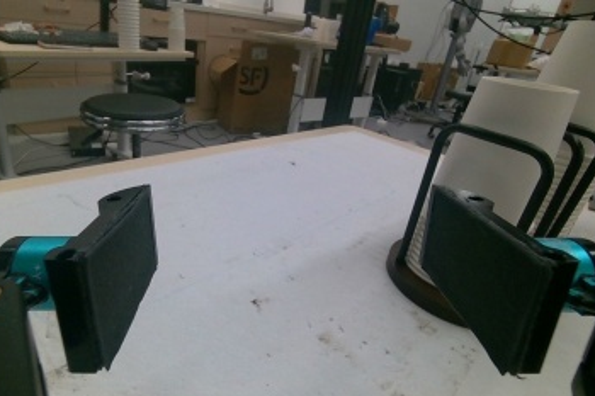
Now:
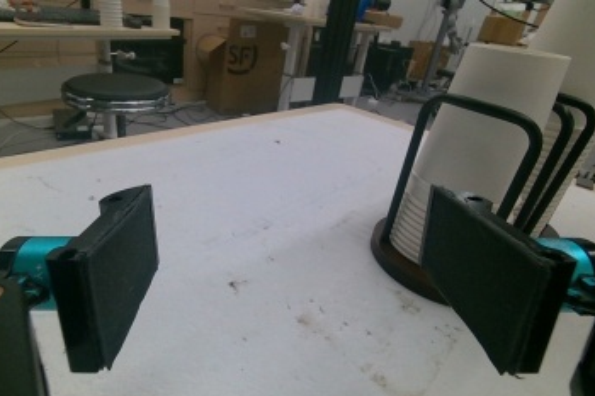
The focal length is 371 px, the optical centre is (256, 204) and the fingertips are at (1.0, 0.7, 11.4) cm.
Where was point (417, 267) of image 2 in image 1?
[433, 289]
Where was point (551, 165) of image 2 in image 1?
[563, 192]
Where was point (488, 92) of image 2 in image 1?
[500, 123]
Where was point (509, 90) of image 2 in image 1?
[520, 122]
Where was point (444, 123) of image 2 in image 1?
[458, 151]
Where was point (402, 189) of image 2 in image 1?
[417, 213]
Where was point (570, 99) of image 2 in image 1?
[580, 129]
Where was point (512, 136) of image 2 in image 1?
[524, 165]
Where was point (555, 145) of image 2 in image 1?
[566, 172]
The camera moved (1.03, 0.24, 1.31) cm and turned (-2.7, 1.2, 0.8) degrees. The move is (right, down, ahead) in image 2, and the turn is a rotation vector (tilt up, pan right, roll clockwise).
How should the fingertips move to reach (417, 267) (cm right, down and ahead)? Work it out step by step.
Same point in image 1: (433, 289)
Lens distortion: small
With the camera's turn undone = (433, 289) rotated by (2.7, -1.2, -0.8) degrees = (423, 268)
Parallax in x = 423 − 417 = 6 px, too small to triangulate
Depth by eye ≈ 26.0 cm
Right of the camera = (x − centre x) × depth ÷ focal length = (417 − 256) × 26.0 ÷ 371 = 11.3 cm
Down from the camera = (y − centre y) × depth ÷ focal length = (267 − 204) × 26.0 ÷ 371 = 4.4 cm
From the fingertips = (right, down, depth) − fingertips = (11.3, 4.4, 26.0) − (1.0, 0.7, 11.4) = (10.3, 3.7, 14.6) cm
Between the fingers? no
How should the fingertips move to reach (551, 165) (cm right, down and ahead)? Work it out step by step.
Same point in image 1: (563, 192)
Lens distortion: small
With the camera's turn undone = (563, 192) rotated by (2.7, -1.2, -0.8) degrees = (551, 171)
Parallax in y = 171 − 165 = 6 px, too small to triangulate
Depth by eye ≈ 24.6 cm
Right of the camera ≈ 19.8 cm
Down from the camera ≈ -2.6 cm
From the fingertips = (right, down, depth) − fingertips = (19.8, -2.6, 24.6) − (1.0, 0.7, 11.4) = (18.8, -3.3, 13.2) cm
Between the fingers? no
